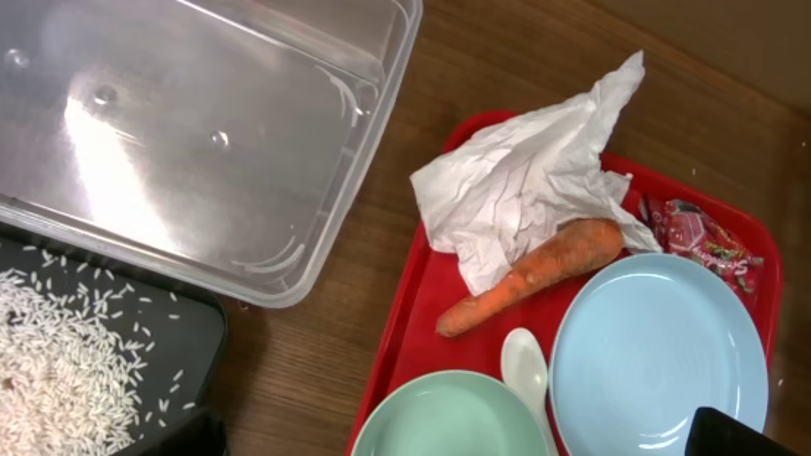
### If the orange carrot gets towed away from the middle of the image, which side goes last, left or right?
left

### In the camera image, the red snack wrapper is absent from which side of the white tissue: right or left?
left

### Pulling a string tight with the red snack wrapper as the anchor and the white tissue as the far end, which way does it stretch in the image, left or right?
left

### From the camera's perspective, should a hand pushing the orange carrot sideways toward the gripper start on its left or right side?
right

